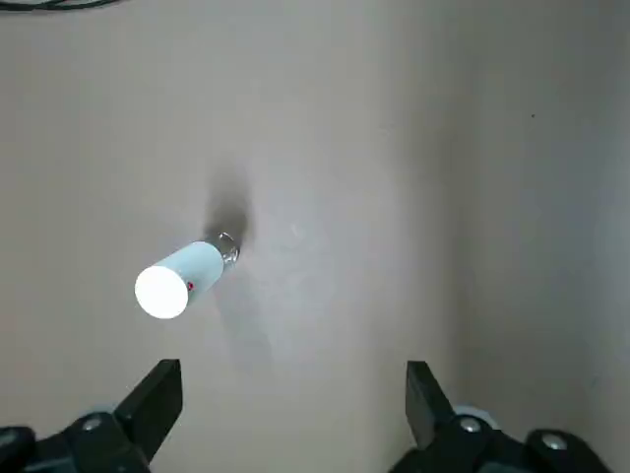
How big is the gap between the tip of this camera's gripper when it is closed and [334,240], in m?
0.402

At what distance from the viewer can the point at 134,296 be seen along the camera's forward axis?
605 millimetres

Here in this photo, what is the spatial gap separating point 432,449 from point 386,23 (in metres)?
0.517

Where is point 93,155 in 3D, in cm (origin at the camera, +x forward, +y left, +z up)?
(55.9, 33.0, 12.8)

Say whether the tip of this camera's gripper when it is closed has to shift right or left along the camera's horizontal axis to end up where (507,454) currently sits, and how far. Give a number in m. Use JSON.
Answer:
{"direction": "right", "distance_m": 0.055}

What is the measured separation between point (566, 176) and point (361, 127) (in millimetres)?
279

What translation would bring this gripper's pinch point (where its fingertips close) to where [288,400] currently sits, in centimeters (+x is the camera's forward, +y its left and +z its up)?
(46.3, 3.7, -20.7)

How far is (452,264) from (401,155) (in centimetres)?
17.1

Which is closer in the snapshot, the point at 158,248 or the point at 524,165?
the point at 524,165

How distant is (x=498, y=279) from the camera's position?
0.542 m

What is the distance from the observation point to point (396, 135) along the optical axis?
51.2 centimetres

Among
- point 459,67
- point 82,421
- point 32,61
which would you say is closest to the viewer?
point 82,421

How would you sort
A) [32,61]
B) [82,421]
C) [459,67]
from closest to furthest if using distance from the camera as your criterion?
[82,421] < [459,67] < [32,61]

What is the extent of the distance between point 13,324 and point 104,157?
0.340m

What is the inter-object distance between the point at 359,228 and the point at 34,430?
2.248 ft

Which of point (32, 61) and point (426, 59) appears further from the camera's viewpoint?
point (32, 61)

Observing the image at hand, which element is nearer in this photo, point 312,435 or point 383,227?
point 383,227

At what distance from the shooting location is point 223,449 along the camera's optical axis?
2.142 feet

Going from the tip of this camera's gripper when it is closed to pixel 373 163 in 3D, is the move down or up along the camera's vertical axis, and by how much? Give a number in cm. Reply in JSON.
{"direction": "up", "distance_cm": 15.9}

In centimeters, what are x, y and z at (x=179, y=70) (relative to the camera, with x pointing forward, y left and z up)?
(52.0, 18.8, 23.5)

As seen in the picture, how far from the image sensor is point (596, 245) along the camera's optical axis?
1.700ft

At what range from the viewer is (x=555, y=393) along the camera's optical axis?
1.876 ft

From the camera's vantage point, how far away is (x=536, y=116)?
0.489 m

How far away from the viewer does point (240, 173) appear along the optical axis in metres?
0.544

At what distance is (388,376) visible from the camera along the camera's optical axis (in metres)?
0.592

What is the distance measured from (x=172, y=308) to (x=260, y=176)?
225mm

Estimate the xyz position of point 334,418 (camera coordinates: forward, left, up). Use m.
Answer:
(0.618, -0.029, -0.286)
